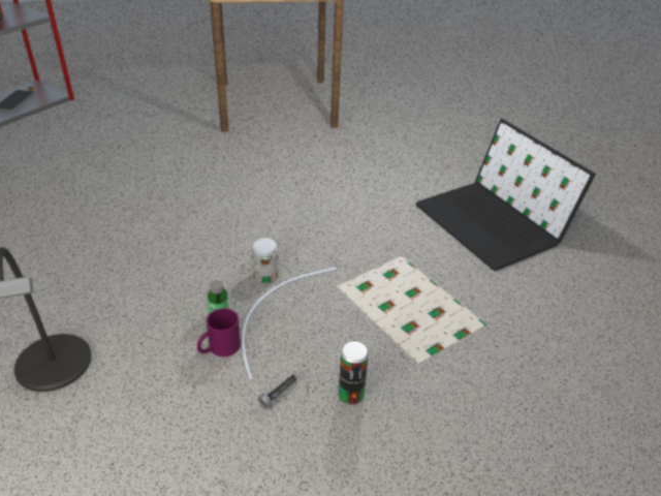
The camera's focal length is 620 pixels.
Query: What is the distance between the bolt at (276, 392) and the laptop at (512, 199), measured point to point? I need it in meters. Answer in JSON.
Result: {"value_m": 0.93}
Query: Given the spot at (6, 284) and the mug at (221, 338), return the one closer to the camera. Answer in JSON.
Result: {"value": "spot at (6, 284)"}
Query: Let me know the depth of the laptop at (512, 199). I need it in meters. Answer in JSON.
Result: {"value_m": 1.78}
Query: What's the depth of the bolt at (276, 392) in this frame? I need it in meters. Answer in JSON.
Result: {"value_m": 1.24}
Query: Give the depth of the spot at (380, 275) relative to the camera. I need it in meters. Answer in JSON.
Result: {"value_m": 1.56}
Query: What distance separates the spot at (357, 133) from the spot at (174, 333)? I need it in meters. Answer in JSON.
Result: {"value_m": 1.05}
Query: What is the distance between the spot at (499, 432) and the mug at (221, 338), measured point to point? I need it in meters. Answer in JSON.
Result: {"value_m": 0.59}
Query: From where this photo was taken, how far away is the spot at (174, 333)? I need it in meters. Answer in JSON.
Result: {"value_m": 1.38}
